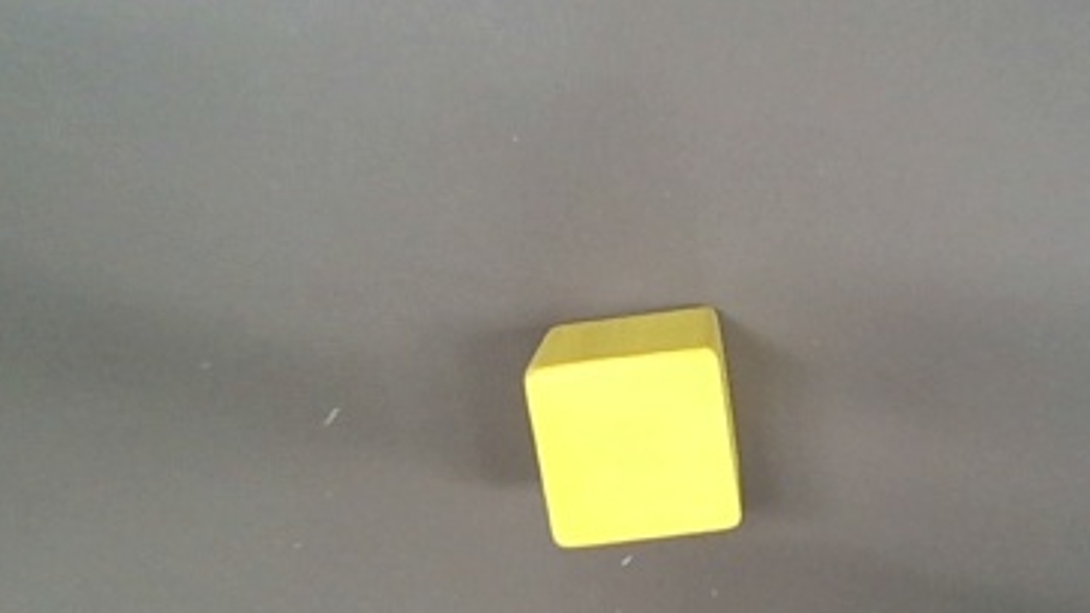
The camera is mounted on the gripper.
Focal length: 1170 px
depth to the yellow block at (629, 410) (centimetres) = 29.5
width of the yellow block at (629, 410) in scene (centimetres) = 5.0
